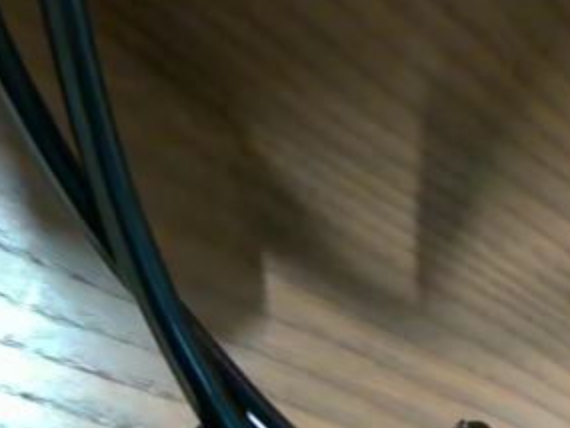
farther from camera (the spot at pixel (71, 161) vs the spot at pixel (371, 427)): spot at pixel (371, 427)
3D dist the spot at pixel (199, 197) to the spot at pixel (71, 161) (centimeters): 2
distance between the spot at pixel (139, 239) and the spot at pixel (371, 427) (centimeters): 7
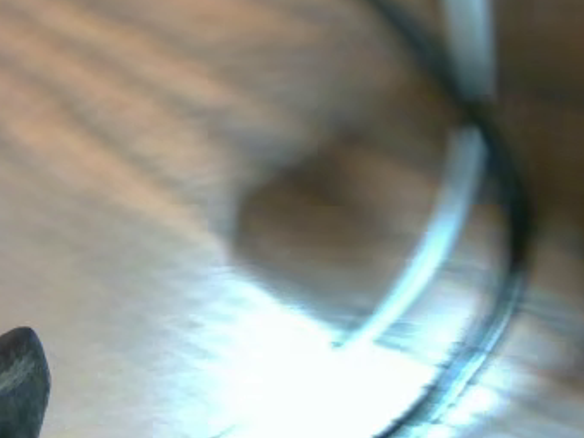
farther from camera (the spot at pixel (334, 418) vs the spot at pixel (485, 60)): spot at pixel (334, 418)
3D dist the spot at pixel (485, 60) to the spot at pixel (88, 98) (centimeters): 9
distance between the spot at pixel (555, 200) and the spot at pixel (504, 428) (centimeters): 4
